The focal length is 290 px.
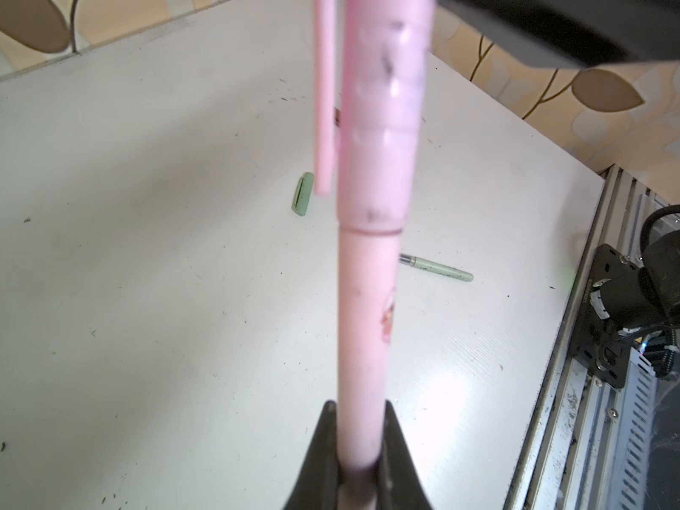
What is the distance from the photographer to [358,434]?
6.6 cm

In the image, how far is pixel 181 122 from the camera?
38.4 cm

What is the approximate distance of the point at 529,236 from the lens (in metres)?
0.401

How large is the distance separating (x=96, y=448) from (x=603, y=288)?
55.9cm

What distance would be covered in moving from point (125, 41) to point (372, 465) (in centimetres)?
58.1

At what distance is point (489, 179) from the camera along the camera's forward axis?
0.435 metres

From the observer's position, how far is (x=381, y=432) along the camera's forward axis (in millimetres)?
69

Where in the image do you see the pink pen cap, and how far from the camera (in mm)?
(381,132), 47 mm

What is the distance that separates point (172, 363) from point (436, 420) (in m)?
0.259

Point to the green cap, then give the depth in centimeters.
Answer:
[302, 194], 35.7 centimeters

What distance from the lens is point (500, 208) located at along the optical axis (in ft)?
1.360

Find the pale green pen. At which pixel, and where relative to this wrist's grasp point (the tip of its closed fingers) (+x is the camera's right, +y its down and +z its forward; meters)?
(436, 268), offset (0.117, -0.034, 0.256)

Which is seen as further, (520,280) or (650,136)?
(650,136)

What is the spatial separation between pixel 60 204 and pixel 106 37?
0.281m

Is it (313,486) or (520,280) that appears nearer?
(313,486)

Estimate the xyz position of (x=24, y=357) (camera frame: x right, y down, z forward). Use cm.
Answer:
(-26.3, 8.0, 25.7)

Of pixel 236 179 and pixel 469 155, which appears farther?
pixel 469 155

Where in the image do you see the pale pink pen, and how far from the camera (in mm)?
(368,309), 57 mm

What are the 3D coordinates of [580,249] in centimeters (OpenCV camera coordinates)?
(36.8, -0.8, 40.8)

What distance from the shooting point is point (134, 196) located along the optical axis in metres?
0.331

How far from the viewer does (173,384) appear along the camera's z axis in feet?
0.865
